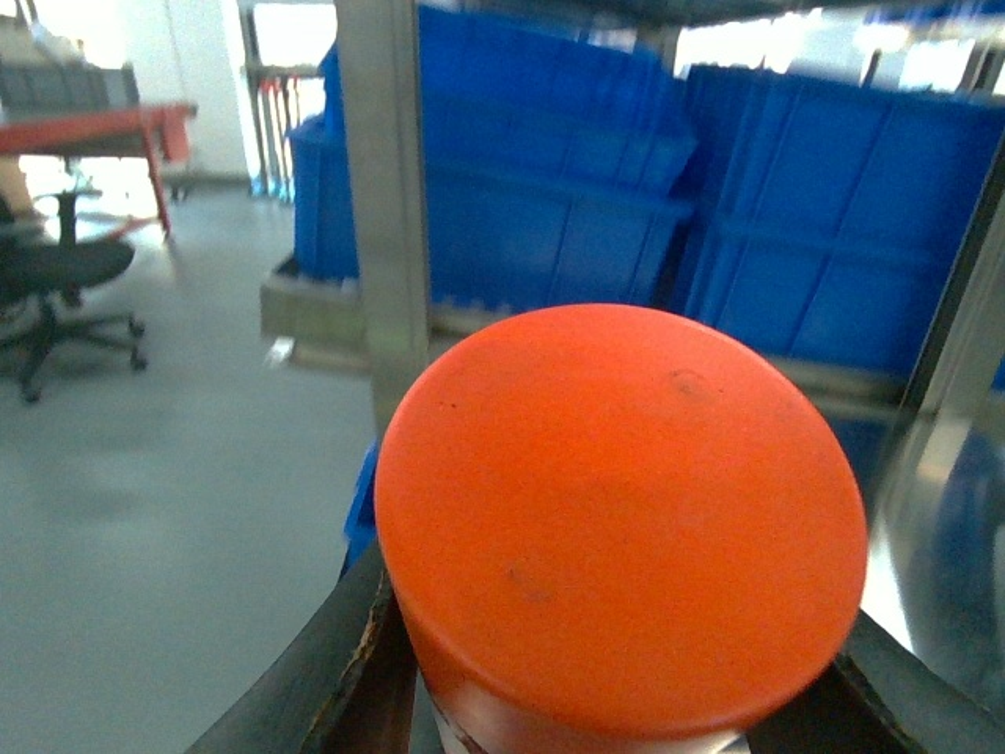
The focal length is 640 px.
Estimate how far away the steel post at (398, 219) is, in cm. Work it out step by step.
True size ≈ 6.7 cm
Edges: (356, 221), (426, 218)
Size in the image = √((426 − 356)² + (221 − 218)²) = 70 px
Depth = focal length × true size / size in the image = 640 × 6.7 / 70 = 61.3 cm
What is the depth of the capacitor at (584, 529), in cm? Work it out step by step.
True size ≈ 4.9 cm
Edges: (377, 529), (866, 529)
Size in the image = 866 − 377 = 489 px
Depth = focal length × true size / size in the image = 640 × 4.9 / 489 = 6.4 cm
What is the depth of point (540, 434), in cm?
6.4
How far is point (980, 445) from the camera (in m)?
0.691
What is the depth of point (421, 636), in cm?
6.2
